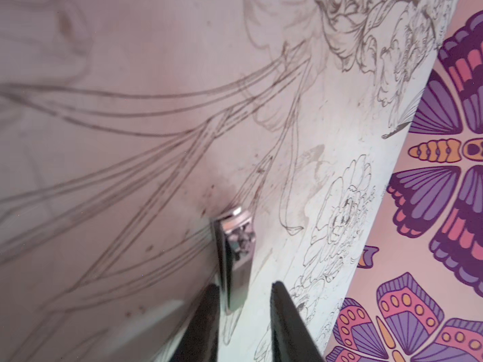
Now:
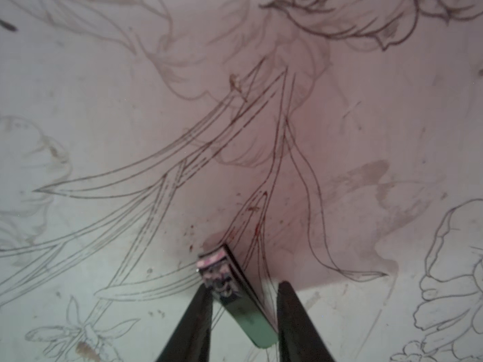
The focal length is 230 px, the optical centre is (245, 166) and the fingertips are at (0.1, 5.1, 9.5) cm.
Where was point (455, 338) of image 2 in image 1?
[313, 268]
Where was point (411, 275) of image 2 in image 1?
[311, 227]
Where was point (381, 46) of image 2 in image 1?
[342, 69]
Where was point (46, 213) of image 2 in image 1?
out of view
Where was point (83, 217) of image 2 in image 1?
[77, 162]
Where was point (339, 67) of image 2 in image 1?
[327, 71]
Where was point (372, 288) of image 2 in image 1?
[295, 239]
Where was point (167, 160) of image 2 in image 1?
[216, 102]
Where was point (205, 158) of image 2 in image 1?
[246, 112]
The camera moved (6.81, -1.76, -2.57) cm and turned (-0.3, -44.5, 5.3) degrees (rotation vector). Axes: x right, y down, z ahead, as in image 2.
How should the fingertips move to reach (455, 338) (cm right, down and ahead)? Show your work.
Same point in image 1: (313, 268)
Lens distortion: small
With the camera's turn undone = (313, 268) rotated by (0.3, 44.5, -5.3) degrees = (687, 343)
Parallax in x = 687 - 455 = 232 px
Pixels from centre = 687 - 245 = 442 px
Depth = (focal length × move right - pixels from centre × move ahead) / parallax = (230 × 6.81 - 442 × (-2.57)) / 232 = (1566.3 - (-1135.94)) / 232 = 2702.24 / 232 = 11.6 cm
Right of the camera ≈ 10.6 cm
Down from the camera ≈ 8.1 cm
From the fingertips = (right, down, depth) - fingertips = (10.6, 8.1, 11.6) - (0.1, 5.1, 9.5) = (10.5, 3.0, 2.1) cm
Between the fingers? no
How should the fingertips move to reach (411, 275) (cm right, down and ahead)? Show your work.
Same point in image 1: (311, 227)
Lens distortion: small
With the camera's turn undone = (311, 227) rotated by (0.3, 44.5, -5.3) degrees = (667, 258)
Parallax in x = 667 - 411 = 256 px
Pixels from centre = 667 - 245 = 422 px
Depth = (focal length × move right - pixels from centre × move ahead) / parallax = (230 × 6.81 - 422 × (-2.57)) / 256 = (1566.3 - (-1084.54)) / 256 = 2650.84 / 256 = 10.4 cm
Right of the camera ≈ 7.5 cm
Down from the camera ≈ 4.6 cm
From the fingertips = (right, down, depth) - fingertips = (7.5, 4.6, 10.4) - (0.1, 5.1, 9.5) = (7.4, -0.5, 0.9) cm
Between the fingers? no
